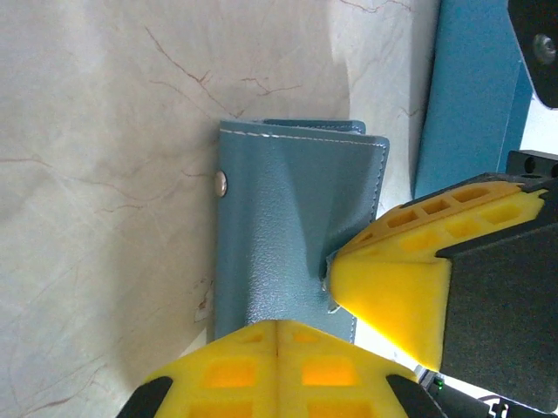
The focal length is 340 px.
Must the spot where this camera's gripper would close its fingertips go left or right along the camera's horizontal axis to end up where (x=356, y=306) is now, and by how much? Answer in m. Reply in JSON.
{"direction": "right", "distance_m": 0.026}

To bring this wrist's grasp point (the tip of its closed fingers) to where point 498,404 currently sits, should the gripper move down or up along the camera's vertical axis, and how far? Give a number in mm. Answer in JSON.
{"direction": "down", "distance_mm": 171}

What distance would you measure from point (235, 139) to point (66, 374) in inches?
2.47

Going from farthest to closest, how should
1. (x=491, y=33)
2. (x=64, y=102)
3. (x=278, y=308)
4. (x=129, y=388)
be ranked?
1. (x=491, y=33)
2. (x=278, y=308)
3. (x=129, y=388)
4. (x=64, y=102)

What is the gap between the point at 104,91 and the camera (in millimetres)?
64

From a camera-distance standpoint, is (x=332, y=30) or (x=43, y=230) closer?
(x=43, y=230)

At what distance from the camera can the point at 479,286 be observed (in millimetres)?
90

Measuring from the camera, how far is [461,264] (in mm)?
89

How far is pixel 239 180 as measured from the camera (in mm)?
86

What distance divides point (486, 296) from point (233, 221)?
0.07m

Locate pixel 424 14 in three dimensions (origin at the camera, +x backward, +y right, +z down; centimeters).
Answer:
(-17.4, 7.7, -10.1)

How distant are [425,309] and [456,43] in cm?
15.3

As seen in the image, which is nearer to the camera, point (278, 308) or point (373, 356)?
point (373, 356)

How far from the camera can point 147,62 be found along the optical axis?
0.07 m

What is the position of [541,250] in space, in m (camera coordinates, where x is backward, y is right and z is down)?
(-0.085, 0.068, 0.010)

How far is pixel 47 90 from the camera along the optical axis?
2.26 inches

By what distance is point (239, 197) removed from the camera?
8.7cm

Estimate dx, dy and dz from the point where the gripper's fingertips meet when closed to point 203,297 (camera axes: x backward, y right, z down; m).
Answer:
(-0.004, -0.021, -0.011)

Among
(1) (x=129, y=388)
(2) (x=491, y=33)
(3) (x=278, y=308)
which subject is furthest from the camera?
(2) (x=491, y=33)

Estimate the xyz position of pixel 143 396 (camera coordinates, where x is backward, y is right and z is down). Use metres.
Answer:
(-0.057, -0.022, 0.031)

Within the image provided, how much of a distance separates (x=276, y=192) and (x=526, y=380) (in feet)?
0.29

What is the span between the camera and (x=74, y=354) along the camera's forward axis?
0.233ft

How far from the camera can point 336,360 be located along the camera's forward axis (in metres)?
0.07

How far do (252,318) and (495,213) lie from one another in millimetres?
79

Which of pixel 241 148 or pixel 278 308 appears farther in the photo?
pixel 278 308

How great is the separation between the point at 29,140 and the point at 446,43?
0.654 ft

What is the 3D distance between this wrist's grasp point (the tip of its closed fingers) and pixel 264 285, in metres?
0.01
